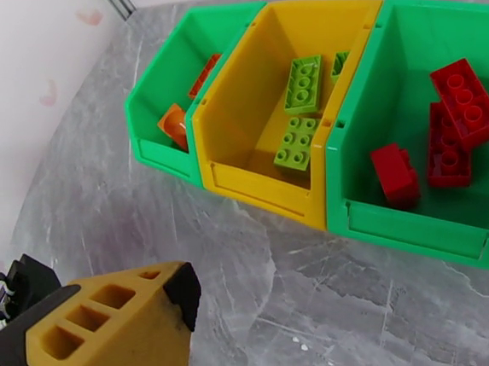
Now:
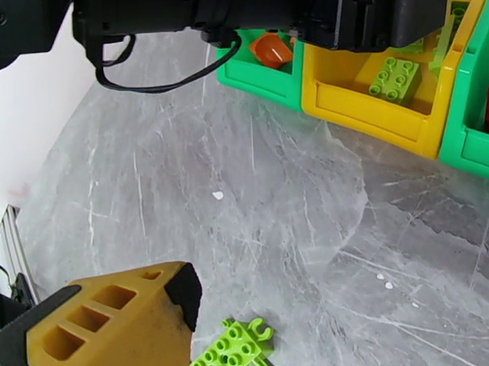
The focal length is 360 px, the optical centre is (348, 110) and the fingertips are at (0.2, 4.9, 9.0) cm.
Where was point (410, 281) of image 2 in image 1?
[323, 343]
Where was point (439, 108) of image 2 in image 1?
[316, 185]
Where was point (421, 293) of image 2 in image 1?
[334, 353]
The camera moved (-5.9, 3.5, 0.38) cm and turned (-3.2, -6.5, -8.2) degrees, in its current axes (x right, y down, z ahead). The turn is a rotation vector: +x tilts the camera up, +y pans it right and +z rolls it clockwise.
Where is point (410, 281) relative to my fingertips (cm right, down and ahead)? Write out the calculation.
Same point in image 1: (323, 343)
Lens distortion: too large to triangulate
Depth by eye ~ 22.4 cm
Right of the camera ~ 4.3 cm
Down from the camera ~ 11.9 cm
From the fingertips = (right, down, depth) - fingertips = (4.3, 11.9, 22.4) - (0.2, 4.9, 9.0) = (4.1, 7.0, 13.4) cm
Between the fingers? no
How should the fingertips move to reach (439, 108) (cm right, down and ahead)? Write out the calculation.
Same point in image 1: (316, 185)
Lens distortion: small
With the camera's turn undone = (316, 185) rotated by (3.2, 6.5, 8.2) degrees = (348, 162)
Shift in x = 348 - 439 = -91 px
Pixels from centre = 348 - 348 = 0 px
Depth = (focal length * move right - pixels from centre * move ahead) / shift = (360 * (-5.9) - 0 * 0.38) / (-91) = (-2124 - 0) / (-91) = -2124 / (-91) = 23.3 cm
Right of the camera = (x - centre x) * depth / focal length = (439 - 348) * 23.3 / 360 = 5.9 cm
Down from the camera = (y - centre y) * depth / focal length = (108 - 110) * 23.3 / 360 = -0.1 cm
From the fingertips = (right, down, depth) - fingertips = (5.9, -0.1, 23.3) - (0.2, 4.9, 9.0) = (5.7, -5.0, 14.3) cm
Between the fingers? no
